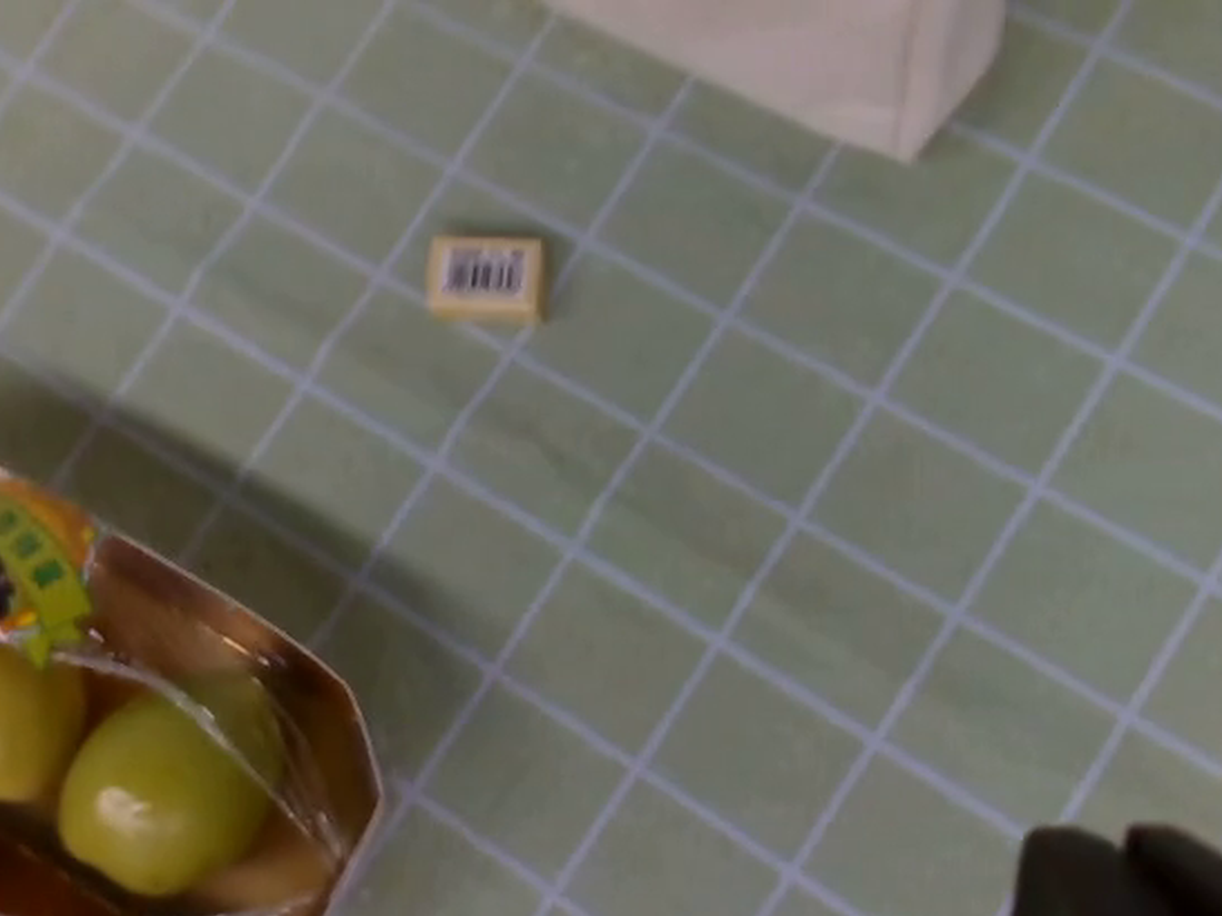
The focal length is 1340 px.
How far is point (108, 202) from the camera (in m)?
0.412
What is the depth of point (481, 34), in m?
0.409
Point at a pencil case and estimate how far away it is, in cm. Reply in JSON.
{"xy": [823, 54], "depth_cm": 33.4}
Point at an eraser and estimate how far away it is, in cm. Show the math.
Pixel: (483, 278)
Edge pixels: (427, 277), (543, 280)
Span in pixels = √((543 - 427)² + (280 - 277)²) = 116 px
Real span ≈ 3.4 cm
Depth = focal length · real span / span in pixels = 1340 · 3.4 / 116 = 39.3 cm
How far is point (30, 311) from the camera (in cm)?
40.8
